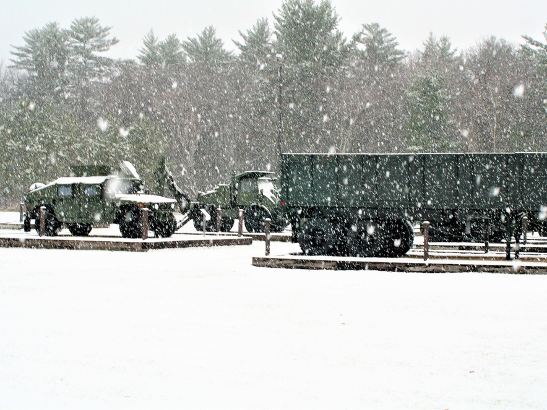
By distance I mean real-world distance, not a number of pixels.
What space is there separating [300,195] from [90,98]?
2606 inches

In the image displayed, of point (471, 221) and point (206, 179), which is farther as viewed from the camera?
point (206, 179)

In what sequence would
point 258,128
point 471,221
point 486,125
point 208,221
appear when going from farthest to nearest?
1. point 258,128
2. point 486,125
3. point 208,221
4. point 471,221

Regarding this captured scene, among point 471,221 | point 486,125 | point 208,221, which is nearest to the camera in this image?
point 471,221

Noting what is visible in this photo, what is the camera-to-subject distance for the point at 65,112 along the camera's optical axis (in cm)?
7147

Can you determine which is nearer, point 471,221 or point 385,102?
point 471,221

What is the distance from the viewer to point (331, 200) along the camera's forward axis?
58.3 feet

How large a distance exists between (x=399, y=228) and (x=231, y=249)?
5.34m

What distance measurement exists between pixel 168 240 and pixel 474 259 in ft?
27.5

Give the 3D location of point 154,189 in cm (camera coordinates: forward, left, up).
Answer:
(2987, 482, 63)

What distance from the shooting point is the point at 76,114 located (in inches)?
2976

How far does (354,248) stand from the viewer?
1776 centimetres

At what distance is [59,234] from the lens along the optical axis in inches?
1023

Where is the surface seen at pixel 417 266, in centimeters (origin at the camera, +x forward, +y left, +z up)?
(1508, -295, -127)

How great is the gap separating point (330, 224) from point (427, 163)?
2714 millimetres

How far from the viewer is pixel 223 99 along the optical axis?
67.7 m

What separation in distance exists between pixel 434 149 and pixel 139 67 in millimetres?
36019

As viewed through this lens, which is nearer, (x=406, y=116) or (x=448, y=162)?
(x=448, y=162)

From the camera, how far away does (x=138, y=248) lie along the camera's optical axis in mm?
20010

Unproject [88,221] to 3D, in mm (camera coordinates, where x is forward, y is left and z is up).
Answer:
(22673, 5688, -513)

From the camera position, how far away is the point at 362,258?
15910 mm

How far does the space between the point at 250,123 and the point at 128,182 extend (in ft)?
146

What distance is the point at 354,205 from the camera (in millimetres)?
17558
